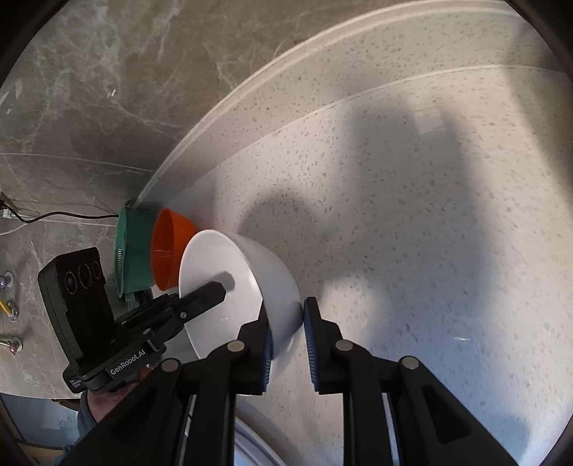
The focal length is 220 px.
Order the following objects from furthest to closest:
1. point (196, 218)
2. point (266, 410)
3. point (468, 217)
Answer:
1. point (196, 218)
2. point (266, 410)
3. point (468, 217)

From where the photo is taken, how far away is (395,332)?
0.118 metres

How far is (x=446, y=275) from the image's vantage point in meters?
0.101

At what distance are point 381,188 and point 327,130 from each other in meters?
0.071

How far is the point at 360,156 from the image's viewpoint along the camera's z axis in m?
0.144

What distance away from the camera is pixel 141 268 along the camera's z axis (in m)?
0.358

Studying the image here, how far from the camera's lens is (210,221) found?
271 millimetres

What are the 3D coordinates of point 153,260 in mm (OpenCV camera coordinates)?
(-203, 23, 294)

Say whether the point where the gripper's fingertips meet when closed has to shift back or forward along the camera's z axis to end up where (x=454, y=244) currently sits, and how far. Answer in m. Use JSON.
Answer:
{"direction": "back", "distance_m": 0.030}

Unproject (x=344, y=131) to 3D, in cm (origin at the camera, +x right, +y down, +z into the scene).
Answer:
(4.7, -9.1, 15.3)

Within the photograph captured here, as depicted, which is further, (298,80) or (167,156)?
(167,156)

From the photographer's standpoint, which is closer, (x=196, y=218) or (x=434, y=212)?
(x=434, y=212)

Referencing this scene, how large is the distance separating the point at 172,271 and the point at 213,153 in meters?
0.150

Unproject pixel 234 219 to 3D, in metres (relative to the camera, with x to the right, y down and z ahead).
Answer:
(-0.055, -0.029, 0.234)

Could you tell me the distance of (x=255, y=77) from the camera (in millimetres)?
139

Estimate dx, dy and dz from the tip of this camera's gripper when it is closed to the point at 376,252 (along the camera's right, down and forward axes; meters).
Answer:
(0.057, -0.032, 0.003)

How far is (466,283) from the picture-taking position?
92 mm

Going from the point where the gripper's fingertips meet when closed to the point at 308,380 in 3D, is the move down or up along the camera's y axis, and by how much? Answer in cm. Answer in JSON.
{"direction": "down", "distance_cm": 7.2}

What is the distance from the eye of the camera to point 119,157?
0.726 feet

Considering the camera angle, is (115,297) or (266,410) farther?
(115,297)

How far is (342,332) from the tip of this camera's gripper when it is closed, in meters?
0.047

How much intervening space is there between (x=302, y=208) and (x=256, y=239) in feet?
0.188

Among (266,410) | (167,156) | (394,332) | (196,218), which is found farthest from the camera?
(196,218)

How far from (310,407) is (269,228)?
164 mm

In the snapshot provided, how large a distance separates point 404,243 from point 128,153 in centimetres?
32.4

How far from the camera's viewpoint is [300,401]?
0.510 ft

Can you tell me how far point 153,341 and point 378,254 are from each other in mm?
166
